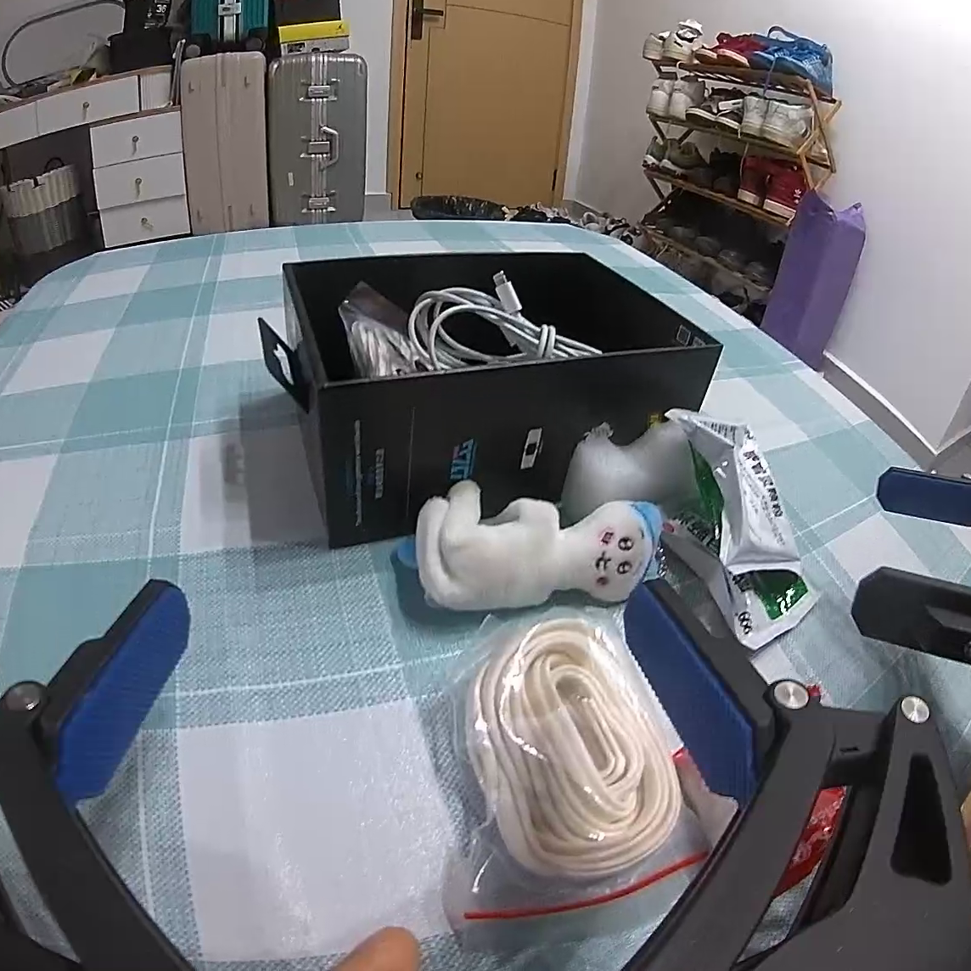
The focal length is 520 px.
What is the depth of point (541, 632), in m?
0.145
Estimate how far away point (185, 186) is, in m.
1.591
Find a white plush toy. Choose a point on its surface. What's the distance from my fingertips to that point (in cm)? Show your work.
Where the fingertips would meet: pixel (408, 568), depth ≈ 13.1 cm
White plush toy: pixel (513, 558), depth ≈ 16.5 cm
Ahead = object depth - fingertip depth = 16.5 - 13.1 = 3.4 cm
Right of the fingertips ≈ 3.4 cm
Down from the fingertips ≈ 0.7 cm
Total distance = √(ahead² + right² + down²) = √(3.4² + 3.4² + 0.7²) = 4.9 cm
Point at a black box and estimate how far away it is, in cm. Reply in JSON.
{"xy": [390, 444], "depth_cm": 17.4}
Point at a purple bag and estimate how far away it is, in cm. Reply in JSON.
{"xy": [824, 244], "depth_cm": 94.8}
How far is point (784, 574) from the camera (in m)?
0.177
